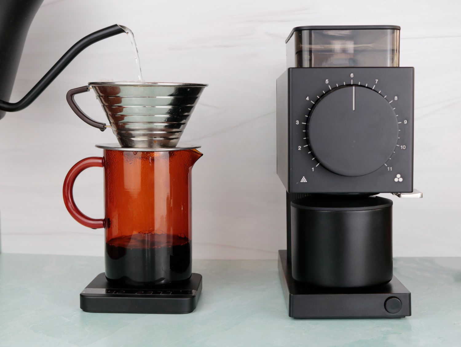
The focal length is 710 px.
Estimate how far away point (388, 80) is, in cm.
60.1
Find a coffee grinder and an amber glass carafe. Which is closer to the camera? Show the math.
Coffee grinder: at (343, 168), depth ≈ 60.0 cm
Amber glass carafe: at (142, 213), depth ≈ 66.4 cm
Compare the depths: 60.0 < 66.4
Closer: coffee grinder
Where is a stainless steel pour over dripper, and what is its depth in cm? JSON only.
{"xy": [143, 109], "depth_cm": 62.7}
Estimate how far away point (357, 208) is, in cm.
61.7
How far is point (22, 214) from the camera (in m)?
0.846
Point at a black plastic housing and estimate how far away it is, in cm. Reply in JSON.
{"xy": [297, 127], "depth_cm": 60.5}
